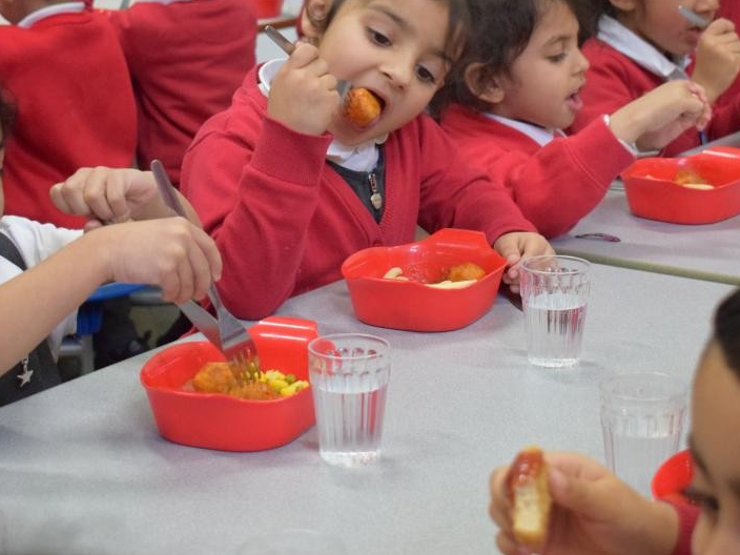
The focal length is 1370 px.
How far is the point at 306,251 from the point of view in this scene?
2040 millimetres

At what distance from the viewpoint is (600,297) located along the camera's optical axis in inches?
73.4

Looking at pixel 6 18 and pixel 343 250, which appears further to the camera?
pixel 6 18

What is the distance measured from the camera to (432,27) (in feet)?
6.61

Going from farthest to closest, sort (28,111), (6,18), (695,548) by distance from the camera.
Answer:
(6,18) > (28,111) > (695,548)

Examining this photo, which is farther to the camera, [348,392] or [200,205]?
[200,205]

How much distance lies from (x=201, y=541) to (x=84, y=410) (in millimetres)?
330

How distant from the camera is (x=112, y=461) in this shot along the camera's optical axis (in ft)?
4.37

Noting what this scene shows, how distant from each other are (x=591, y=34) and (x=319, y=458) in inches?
65.6

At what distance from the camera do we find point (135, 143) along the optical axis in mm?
3245

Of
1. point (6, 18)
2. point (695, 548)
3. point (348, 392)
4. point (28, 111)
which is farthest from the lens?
point (6, 18)

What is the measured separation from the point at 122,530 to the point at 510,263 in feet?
2.70

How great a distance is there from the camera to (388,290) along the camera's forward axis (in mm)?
1708

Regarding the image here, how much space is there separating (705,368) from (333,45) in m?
1.24

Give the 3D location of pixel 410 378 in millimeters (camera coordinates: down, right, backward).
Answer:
(116, 46, -1562)

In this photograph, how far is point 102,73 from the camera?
121 inches

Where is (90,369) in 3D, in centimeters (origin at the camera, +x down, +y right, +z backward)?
(17, -52, -256)

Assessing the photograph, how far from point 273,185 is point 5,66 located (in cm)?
137

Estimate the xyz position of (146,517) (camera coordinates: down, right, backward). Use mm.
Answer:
(214, -199, -1218)

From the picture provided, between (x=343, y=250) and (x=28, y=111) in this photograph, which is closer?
(x=343, y=250)

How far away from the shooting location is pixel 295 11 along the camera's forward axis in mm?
4527

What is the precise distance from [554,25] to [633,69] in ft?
1.35

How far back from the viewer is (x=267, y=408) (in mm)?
1340
